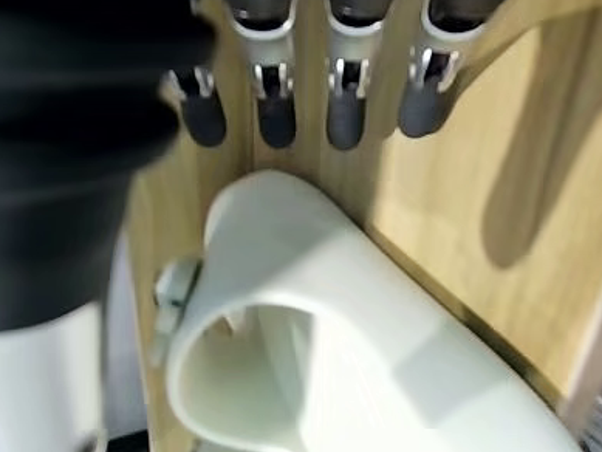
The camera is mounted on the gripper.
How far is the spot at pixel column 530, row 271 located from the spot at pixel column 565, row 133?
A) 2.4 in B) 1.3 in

B

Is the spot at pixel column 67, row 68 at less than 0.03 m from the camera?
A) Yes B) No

B

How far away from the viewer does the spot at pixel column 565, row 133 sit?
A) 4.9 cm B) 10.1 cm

B

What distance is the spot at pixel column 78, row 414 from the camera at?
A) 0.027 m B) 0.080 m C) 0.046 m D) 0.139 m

B

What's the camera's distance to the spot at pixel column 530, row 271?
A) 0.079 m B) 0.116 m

B

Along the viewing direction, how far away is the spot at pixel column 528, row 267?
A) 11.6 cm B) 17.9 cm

A

